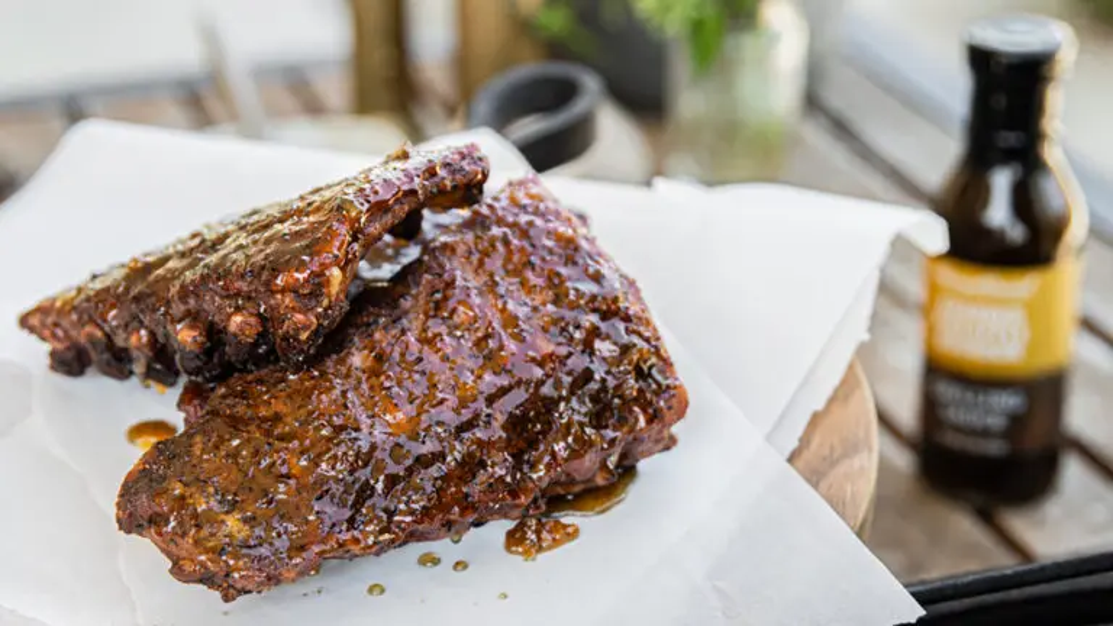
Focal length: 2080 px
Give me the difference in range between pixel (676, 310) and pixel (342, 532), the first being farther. approx. 11.9 cm
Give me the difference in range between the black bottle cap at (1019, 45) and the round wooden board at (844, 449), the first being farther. approx. 13.9 cm
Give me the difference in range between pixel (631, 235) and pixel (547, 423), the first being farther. approx. 12.5 cm
